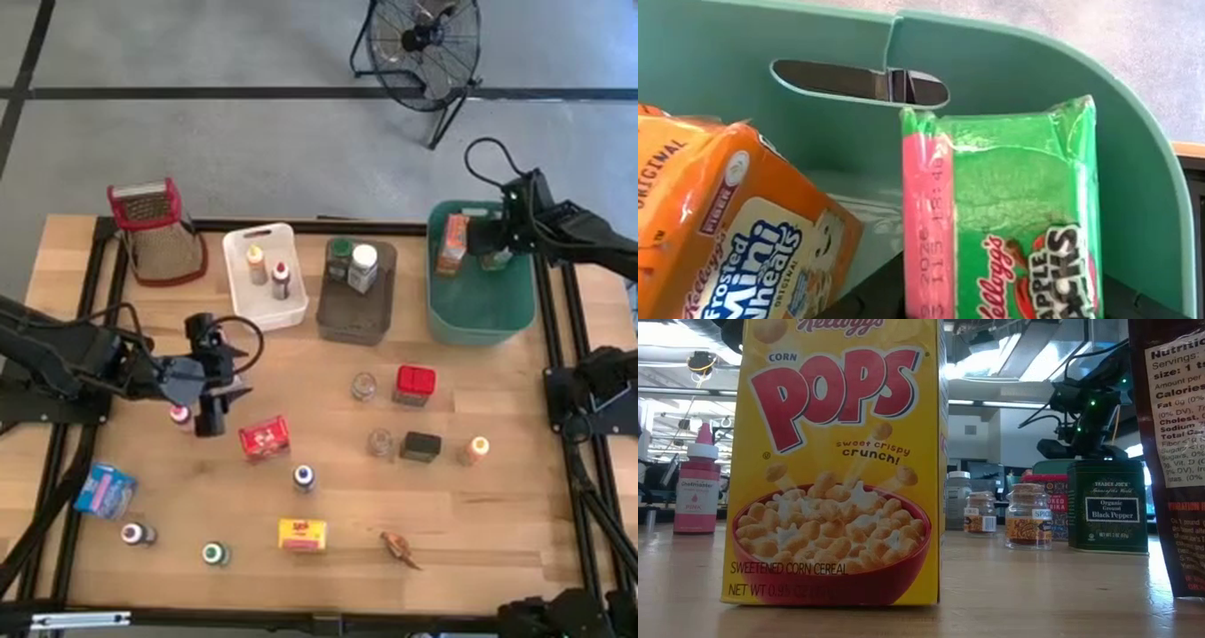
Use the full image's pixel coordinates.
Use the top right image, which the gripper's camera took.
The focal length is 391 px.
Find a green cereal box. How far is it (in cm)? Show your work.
Location: (1017, 279)
Opposite edges: (905, 255), (1100, 254)
Size in the image = sqrt((1100 - 905)^2 + (255 - 254)^2) = 195 px
Actual size ≈ 3.5 cm
Depth = focal length * actual size / size in the image = 391 * 3.5 / 195 = 7.0 cm
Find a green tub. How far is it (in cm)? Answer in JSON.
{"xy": [724, 41], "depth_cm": 11.6}
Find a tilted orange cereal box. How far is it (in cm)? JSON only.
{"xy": [699, 245], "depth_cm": 9.3}
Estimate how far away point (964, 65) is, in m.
0.11
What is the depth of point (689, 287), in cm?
9.3
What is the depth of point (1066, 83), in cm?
10.4
